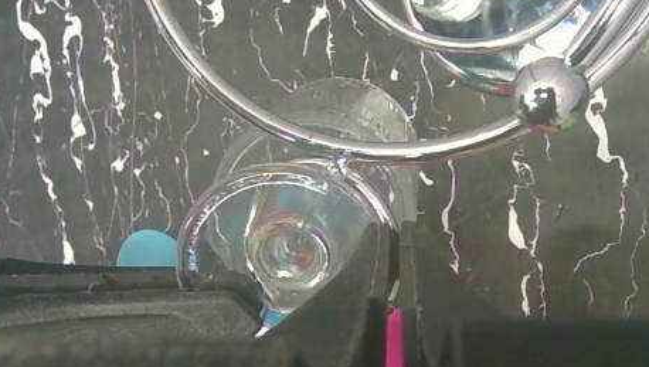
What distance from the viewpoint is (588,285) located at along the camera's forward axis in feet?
1.149

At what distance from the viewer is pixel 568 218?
0.349 metres

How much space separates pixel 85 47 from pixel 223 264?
0.383 metres

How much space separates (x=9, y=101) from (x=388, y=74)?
33.6 centimetres

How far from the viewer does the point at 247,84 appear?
0.433m

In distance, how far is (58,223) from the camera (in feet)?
1.762

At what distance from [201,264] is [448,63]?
0.790ft

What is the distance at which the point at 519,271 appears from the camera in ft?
1.208

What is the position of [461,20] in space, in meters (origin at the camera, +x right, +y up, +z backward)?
(0.080, 0.095, -0.347)

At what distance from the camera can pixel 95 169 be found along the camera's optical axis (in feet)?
1.671

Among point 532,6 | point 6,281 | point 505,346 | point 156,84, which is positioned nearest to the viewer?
point 505,346

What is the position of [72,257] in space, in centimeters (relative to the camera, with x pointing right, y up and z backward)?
(-20.3, -5.9, -53.6)

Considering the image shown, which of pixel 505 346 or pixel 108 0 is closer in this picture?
pixel 505 346

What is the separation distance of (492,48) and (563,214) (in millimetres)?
107

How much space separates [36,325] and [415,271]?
9.8 centimetres

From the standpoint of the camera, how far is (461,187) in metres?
0.376

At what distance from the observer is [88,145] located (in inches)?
20.01

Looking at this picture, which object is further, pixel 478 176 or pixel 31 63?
pixel 31 63

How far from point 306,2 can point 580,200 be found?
0.702ft

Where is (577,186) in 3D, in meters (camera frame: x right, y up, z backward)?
(0.148, -0.002, -0.344)

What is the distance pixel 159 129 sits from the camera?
474 mm

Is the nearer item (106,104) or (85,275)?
(85,275)

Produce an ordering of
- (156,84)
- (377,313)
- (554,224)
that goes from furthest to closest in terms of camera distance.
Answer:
1. (156,84)
2. (554,224)
3. (377,313)
